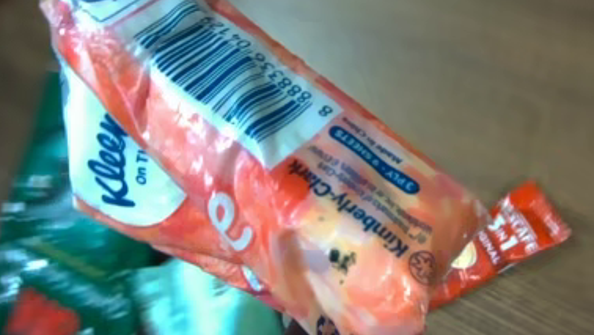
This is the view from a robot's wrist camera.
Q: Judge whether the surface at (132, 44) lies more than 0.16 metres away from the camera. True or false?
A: false
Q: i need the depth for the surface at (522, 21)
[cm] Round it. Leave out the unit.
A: 27
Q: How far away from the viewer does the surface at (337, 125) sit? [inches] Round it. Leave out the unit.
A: 3
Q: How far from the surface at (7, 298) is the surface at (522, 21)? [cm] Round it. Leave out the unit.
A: 37
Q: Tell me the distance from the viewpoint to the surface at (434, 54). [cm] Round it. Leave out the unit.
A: 29
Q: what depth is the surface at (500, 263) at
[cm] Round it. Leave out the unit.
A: 26
